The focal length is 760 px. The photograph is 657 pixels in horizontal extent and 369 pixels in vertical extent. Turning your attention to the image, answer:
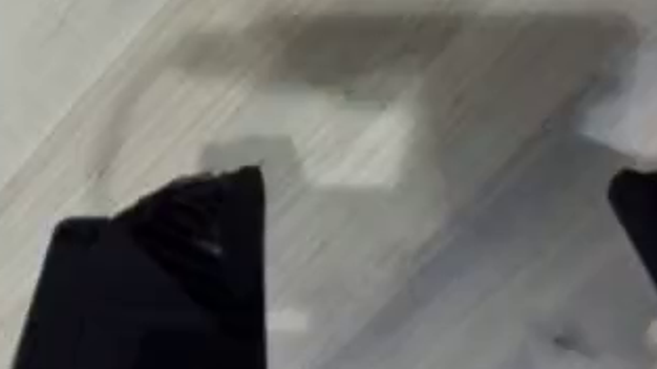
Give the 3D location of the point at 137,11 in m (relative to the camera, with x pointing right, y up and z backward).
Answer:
(-0.075, 0.068, -0.293)

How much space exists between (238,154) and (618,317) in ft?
0.507

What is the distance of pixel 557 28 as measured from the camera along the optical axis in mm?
284

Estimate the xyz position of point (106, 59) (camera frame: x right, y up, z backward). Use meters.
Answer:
(-0.089, 0.050, -0.296)

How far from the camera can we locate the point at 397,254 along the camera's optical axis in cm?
29.9

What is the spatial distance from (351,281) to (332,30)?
97 millimetres

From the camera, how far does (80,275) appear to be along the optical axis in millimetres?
139

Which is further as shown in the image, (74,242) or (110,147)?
(110,147)

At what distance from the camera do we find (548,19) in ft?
0.931

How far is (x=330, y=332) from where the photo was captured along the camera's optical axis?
304 mm

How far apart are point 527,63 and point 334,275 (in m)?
0.108

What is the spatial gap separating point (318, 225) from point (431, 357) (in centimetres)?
6.7

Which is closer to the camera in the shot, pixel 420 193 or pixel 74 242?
pixel 74 242

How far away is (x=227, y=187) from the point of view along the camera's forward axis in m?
0.174

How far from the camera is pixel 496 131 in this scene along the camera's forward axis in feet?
0.953

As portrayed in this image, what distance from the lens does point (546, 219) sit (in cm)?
29.4

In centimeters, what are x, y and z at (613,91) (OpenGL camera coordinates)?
(10.3, 3.4, -28.6)

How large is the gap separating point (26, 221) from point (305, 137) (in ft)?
0.395

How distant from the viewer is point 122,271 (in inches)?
5.49

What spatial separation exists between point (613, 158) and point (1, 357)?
0.256 m
